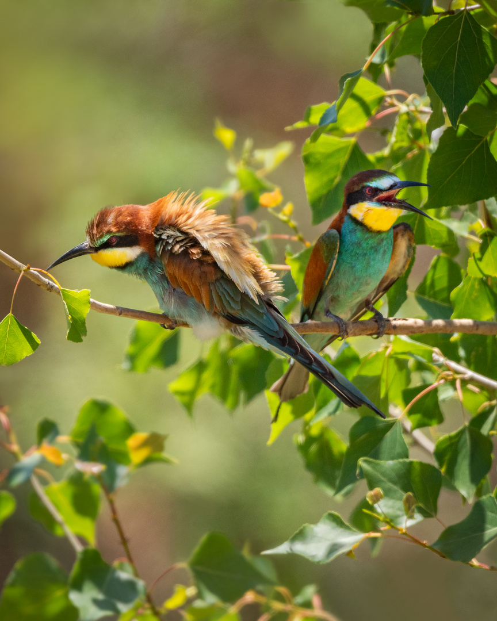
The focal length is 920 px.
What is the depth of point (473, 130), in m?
0.504
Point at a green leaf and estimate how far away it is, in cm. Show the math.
Position in the image: (320, 540)
Edge pixels: (263, 553), (363, 533)
Apparent span = √((363 - 263)² + (553 - 533)²) = 102 px
True span ≈ 5.4 cm
Distance from the camera = focal length × true span / apparent span = 920 × 5.4 / 102 = 48.7 cm
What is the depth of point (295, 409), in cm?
57.6
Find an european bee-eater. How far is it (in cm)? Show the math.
Position in the image: (205, 277)
Edge pixels: (103, 210), (381, 413)
Apparent span = √((381 - 103)² + (413 - 210)²) = 344 px
True span ≈ 23.2 cm
Distance from the camera = focal length × true span / apparent span = 920 × 23.2 / 344 = 62.0 cm
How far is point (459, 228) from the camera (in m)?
0.563
